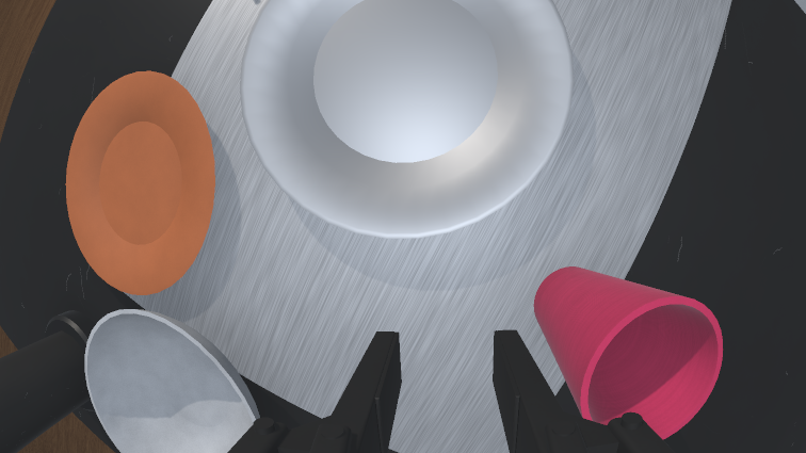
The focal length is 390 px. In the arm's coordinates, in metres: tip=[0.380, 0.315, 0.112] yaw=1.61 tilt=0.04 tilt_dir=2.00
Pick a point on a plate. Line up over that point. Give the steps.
Plate: at (406, 94)
Going straight down, the gripper lands at: (439, 285)
Offset right in the picture: about -0.018 m
Offset up in the picture: about 0.115 m
Picture right, in the arm's axes = (cos(yaw), sin(yaw)) = (cos(1.61), sin(1.61)) = (-0.039, 0.999)
Picture up, in the arm's axes = (-sin(yaw), cos(yaw)) = (-0.999, -0.039)
Move = offset right * picture right + offset up * picture up = -0.018 * (-0.039, 0.999) + 0.115 * (-0.999, -0.039) = (-0.114, -0.022) m
New position = tip + move = (0.380, 0.315) + (-0.114, -0.022) = (0.266, 0.293) m
Length of the move = sqrt((-0.114)^2 + (-0.022)^2) = 0.116 m
Lined up before moving (within 0.02 m)? 0.116 >= 0.02, so no
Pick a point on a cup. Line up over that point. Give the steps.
Cup: at (640, 358)
Going straight down, the gripper lands at: (439, 285)
Offset right in the picture: about 0.104 m
Offset up in the picture: about -0.030 m
Picture right, in the arm's axes = (cos(yaw), sin(yaw)) = (cos(1.61), sin(1.61)) = (-0.039, 0.999)
Picture up, in the arm's axes = (-sin(yaw), cos(yaw)) = (-0.999, -0.039)
Move = offset right * picture right + offset up * picture up = 0.104 * (-0.039, 0.999) + (-0.030) * (-0.999, -0.039) = (0.026, 0.105) m
New position = tip + move = (0.380, 0.315) + (0.026, 0.105) = (0.406, 0.420) m
Length of the move = sqrt(0.026^2 + 0.105^2) = 0.108 m
Lined up before moving (within 0.02 m)? 0.108 >= 0.02, so no
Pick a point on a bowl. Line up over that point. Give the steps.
Bowl: at (165, 394)
Going straight down, the gripper lands at: (439, 285)
Offset right in the picture: about -0.217 m
Offset up in the picture: about -0.092 m
Picture right, in the arm's axes = (cos(yaw), sin(yaw)) = (cos(1.61), sin(1.61)) = (-0.039, 0.999)
Picture up, in the arm's axes = (-sin(yaw), cos(yaw)) = (-0.999, -0.039)
Move = offset right * picture right + offset up * picture up = -0.217 * (-0.039, 0.999) + (-0.092) * (-0.999, -0.039) = (0.100, -0.213) m
New position = tip + move = (0.380, 0.315) + (0.100, -0.213) = (0.480, 0.102) m
Length of the move = sqrt(0.100^2 + (-0.213)^2) = 0.235 m
Lined up before moving (within 0.02 m)? 0.235 >= 0.02, so no
